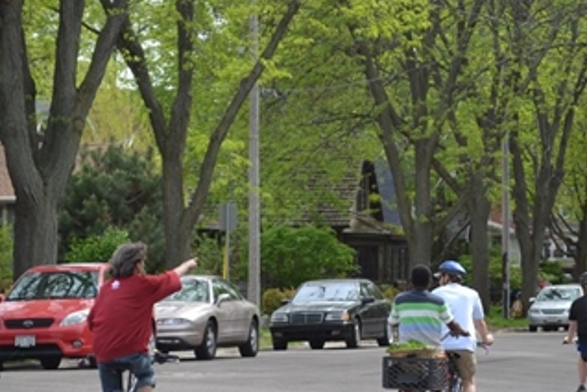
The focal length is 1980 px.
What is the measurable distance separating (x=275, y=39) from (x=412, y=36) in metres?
7.58

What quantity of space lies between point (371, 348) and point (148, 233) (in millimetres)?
18258

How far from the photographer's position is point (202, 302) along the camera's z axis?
35690 millimetres

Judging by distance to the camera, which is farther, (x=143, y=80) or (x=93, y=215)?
(x=93, y=215)

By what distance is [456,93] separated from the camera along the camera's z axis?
55.4 metres

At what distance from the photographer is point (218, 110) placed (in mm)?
62623

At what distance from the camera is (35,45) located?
4498cm

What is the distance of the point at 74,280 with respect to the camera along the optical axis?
31.5 m

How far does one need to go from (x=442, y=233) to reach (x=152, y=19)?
2999cm

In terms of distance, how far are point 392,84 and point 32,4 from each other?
1934cm

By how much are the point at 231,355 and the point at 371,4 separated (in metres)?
7.49

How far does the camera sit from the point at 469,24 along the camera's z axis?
174 ft

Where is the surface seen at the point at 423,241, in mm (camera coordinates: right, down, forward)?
(3766, 1308, 57148)

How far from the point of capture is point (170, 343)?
34.5m

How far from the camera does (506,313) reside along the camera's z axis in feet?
218

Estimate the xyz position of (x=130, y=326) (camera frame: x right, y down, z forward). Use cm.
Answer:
(-122, 97, 1480)

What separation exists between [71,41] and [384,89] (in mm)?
21825

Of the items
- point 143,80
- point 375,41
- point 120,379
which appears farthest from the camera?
point 375,41

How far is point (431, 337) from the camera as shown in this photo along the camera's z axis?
57.0ft

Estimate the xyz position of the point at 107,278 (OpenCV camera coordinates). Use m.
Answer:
(-1.41, 0.62, 15.10)

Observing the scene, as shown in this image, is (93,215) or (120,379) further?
(93,215)

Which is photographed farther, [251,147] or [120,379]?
[251,147]

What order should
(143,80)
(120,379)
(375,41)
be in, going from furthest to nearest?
(375,41)
(143,80)
(120,379)
